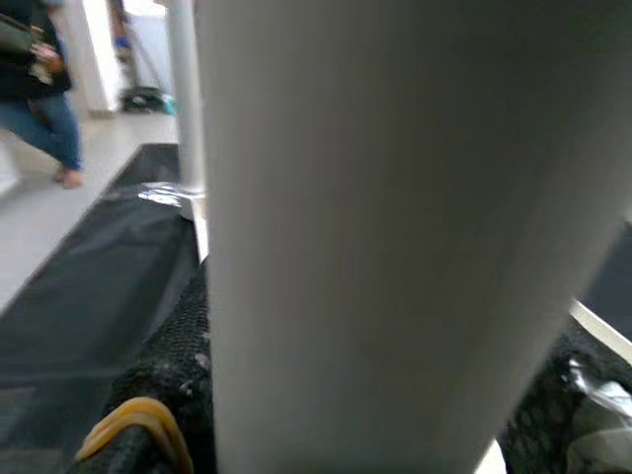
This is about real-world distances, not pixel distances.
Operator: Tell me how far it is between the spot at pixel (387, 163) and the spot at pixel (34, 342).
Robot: About 43.2 centimetres
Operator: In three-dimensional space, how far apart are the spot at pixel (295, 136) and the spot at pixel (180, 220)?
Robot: About 55.4 centimetres
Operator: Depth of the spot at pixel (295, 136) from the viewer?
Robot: About 4.4 centimetres
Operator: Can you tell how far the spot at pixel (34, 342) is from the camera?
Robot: About 36.5 centimetres
